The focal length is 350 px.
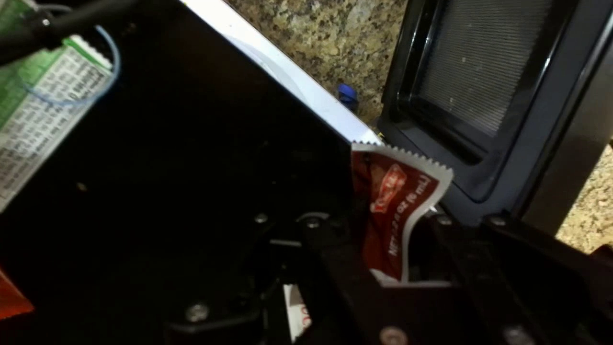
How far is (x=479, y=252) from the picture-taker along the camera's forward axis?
102mm

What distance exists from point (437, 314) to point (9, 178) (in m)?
0.183

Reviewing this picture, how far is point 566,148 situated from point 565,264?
96 millimetres

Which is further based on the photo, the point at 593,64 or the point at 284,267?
the point at 593,64

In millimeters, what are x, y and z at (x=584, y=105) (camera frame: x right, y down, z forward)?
(129, -32, 164)

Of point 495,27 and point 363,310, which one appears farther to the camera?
point 495,27

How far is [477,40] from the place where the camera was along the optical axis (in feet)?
0.898

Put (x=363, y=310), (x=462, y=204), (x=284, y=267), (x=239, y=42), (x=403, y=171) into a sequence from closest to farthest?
(x=363, y=310)
(x=284, y=267)
(x=403, y=171)
(x=462, y=204)
(x=239, y=42)

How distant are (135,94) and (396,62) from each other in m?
0.320

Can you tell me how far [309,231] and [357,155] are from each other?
4.7 centimetres

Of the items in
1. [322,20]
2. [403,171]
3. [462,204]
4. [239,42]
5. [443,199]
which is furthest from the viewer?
[322,20]

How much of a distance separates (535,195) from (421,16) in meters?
0.240

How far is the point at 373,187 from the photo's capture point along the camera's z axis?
14.3cm

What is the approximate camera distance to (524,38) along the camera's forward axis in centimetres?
22.1

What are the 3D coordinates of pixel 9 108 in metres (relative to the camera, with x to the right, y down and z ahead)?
(-0.121, -0.026, 0.142)

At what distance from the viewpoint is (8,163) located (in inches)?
6.04

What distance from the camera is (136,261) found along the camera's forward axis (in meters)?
0.179

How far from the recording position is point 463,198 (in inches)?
9.29

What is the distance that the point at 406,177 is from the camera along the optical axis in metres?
0.131

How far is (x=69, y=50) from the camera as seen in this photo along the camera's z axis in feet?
0.451

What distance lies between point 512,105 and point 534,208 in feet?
0.197

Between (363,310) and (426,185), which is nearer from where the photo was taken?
(363,310)

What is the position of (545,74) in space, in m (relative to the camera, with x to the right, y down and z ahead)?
(0.122, -0.051, 0.181)
